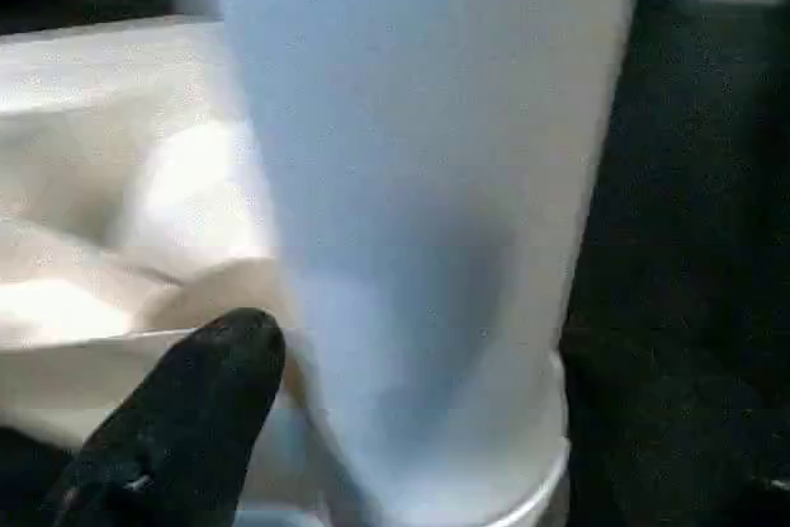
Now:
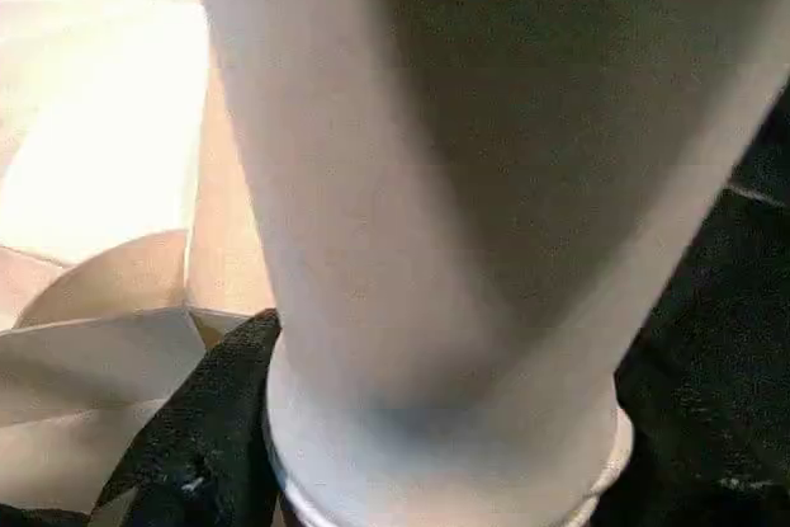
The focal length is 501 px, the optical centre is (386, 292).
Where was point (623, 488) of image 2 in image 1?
on the gripper
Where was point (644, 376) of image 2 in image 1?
on the gripper
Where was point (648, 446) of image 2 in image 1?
on the gripper
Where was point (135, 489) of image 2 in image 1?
on the gripper
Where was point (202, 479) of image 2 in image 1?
on the gripper
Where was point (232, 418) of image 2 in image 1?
on the gripper
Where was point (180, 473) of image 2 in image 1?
on the gripper
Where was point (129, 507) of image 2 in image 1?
on the gripper
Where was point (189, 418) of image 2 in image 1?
on the gripper
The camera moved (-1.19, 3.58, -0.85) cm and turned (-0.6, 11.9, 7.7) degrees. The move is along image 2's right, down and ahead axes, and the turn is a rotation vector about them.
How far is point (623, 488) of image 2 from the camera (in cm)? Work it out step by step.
Match in image 1: it moves with the camera, so can't triangulate
Depth by eye ≈ 7.3 cm
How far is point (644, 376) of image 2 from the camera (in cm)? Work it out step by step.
Match in image 1: it moves with the camera, so can't triangulate
Depth by eye ≈ 7.7 cm
